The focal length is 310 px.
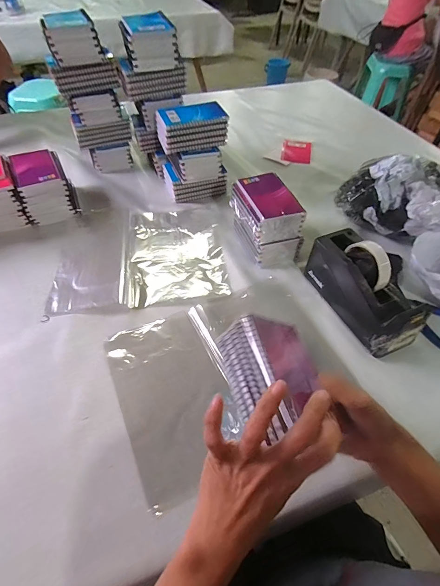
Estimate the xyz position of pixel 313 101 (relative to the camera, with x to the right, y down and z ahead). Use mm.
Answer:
(334, -681, 1156)

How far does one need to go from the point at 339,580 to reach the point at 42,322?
20.32 inches

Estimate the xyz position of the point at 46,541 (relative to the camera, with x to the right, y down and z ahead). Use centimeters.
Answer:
(-18.5, 26.6, 32.0)

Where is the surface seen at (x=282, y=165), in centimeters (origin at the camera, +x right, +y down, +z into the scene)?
(16.4, -33.4, 84.3)

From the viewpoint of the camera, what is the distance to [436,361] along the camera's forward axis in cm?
48.9

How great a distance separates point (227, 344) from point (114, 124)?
65.2 cm

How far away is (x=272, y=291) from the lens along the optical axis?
0.56 m

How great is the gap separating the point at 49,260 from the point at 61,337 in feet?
0.62

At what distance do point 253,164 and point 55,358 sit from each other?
26.24 inches

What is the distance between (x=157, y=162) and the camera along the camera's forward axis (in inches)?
30.40

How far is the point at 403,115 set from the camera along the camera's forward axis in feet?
7.05

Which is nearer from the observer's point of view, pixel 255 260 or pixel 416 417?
pixel 416 417

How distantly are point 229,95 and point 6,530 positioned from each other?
1.30 metres

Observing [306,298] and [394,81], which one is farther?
[394,81]

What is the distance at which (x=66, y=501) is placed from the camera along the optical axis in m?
0.35

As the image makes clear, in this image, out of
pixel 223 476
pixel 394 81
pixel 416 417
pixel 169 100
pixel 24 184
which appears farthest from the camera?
pixel 394 81

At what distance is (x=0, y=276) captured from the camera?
572 millimetres

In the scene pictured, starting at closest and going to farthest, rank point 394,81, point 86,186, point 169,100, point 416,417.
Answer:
1. point 416,417
2. point 169,100
3. point 86,186
4. point 394,81

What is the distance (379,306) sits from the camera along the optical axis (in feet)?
1.55

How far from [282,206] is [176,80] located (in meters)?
0.38

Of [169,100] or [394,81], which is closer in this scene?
[169,100]

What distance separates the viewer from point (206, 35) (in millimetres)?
1924

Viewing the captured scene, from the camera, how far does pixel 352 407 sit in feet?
1.03
